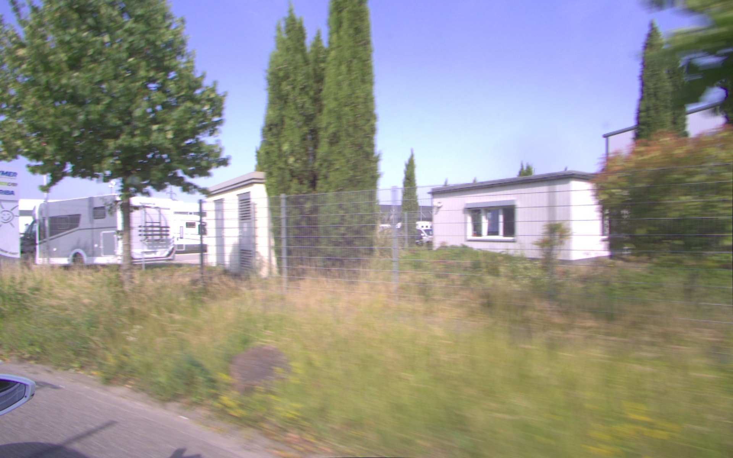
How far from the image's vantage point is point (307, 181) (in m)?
8.40

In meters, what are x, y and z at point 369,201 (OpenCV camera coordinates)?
(0.05, -0.72, 8.16)

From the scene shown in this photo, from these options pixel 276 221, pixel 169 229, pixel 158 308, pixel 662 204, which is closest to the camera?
pixel 662 204

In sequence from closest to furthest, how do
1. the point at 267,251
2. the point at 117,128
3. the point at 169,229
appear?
the point at 117,128 → the point at 267,251 → the point at 169,229

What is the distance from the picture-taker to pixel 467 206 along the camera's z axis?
15237 mm

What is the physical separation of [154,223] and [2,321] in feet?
34.4

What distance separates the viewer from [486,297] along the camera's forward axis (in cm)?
624

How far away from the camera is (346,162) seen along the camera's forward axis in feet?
25.9

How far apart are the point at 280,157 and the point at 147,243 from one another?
29.2 feet

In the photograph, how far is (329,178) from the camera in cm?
806

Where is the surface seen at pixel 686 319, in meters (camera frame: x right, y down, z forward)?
(4.17, 1.05, 4.89)

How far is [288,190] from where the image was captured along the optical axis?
835cm

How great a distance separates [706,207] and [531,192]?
28.5 feet

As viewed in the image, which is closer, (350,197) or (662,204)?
(662,204)

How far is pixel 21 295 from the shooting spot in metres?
5.49

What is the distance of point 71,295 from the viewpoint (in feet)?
17.3

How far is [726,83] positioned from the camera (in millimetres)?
2141

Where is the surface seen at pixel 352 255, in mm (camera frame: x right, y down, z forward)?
(-301, 399, 8038)

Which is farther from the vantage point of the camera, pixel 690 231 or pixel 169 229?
pixel 169 229

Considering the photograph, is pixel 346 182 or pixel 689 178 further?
pixel 346 182

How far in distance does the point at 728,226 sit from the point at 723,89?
10.6 ft

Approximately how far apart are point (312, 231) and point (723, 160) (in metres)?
6.98

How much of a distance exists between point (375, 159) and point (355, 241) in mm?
1804
